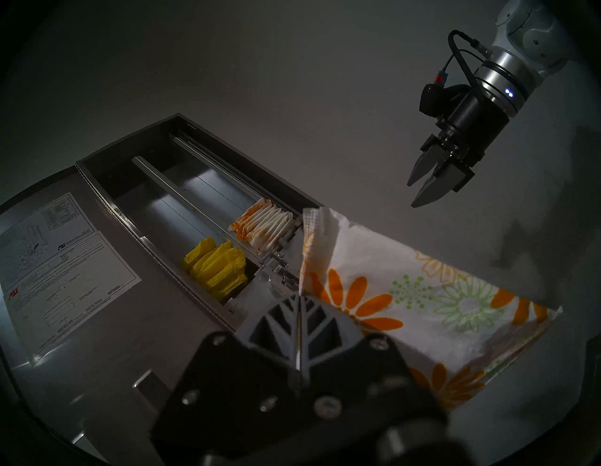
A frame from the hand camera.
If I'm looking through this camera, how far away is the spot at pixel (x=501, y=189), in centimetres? 52.7 cm
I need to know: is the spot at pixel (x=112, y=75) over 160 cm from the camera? no
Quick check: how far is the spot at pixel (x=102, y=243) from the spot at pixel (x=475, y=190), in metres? 0.855 m
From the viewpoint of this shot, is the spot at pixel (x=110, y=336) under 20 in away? yes
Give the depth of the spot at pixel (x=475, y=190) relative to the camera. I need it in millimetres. 572 mm
